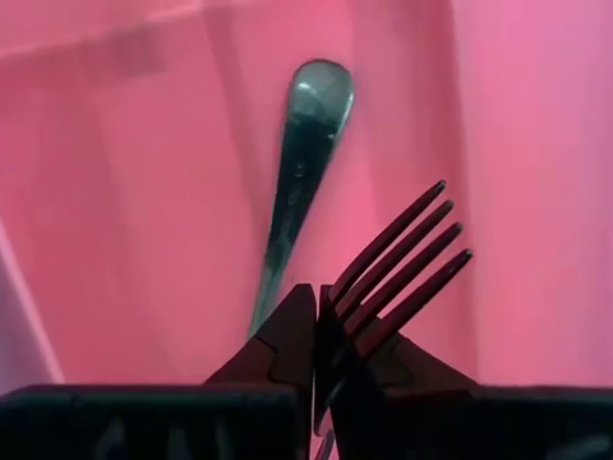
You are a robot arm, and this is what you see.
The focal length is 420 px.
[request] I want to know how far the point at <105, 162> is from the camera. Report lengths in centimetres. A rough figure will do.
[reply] about 14 cm
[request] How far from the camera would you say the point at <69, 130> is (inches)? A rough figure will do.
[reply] about 5 in
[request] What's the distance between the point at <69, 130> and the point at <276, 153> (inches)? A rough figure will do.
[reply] about 3 in
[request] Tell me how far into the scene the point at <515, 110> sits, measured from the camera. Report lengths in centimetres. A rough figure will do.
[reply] about 14 cm
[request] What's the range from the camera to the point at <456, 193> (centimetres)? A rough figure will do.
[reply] about 14 cm
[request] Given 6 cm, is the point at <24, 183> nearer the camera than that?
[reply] no
